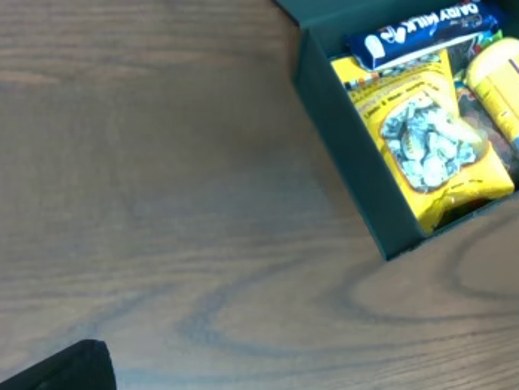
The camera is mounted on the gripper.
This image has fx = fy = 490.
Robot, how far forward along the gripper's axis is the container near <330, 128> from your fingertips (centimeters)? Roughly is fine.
31
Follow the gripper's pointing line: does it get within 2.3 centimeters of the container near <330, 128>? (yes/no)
No
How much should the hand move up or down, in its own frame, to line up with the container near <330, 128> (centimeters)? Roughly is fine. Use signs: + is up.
-5
